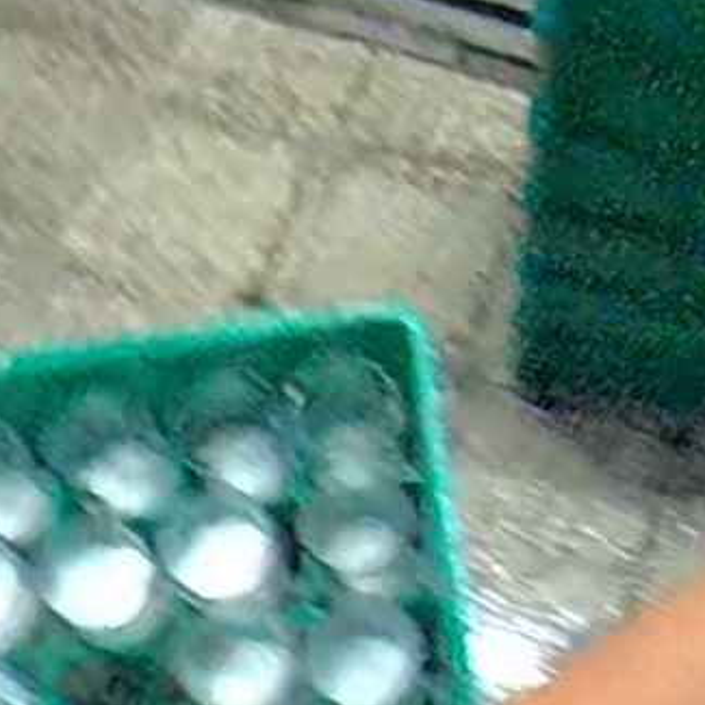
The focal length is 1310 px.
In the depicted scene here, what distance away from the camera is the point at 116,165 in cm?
181.8

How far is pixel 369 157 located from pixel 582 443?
52.8 cm

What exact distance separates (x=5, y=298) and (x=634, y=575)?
88.7 centimetres

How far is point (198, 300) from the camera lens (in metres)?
1.75

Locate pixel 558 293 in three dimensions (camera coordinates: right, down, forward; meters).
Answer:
(0.239, -0.068, 1.496)

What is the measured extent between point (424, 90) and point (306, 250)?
305mm

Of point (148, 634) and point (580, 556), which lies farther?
point (580, 556)

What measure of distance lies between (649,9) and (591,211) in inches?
14.19

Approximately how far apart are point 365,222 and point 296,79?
27.9cm

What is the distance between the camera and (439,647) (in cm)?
77.4

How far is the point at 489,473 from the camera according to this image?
156.7 cm

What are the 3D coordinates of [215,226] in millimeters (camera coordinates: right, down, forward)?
(-179, -168, 1757)

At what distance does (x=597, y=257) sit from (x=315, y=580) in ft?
2.46

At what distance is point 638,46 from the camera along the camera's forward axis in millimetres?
1087

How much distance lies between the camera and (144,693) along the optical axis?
759 millimetres

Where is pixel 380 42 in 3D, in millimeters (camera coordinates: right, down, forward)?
(41, -450, 1879)

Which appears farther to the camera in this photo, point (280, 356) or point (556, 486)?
point (556, 486)

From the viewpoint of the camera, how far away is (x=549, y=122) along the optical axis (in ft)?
4.11

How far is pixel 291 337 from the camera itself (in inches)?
30.87

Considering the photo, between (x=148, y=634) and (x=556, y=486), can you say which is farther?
(x=556, y=486)

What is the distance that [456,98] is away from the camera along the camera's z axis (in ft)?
6.02
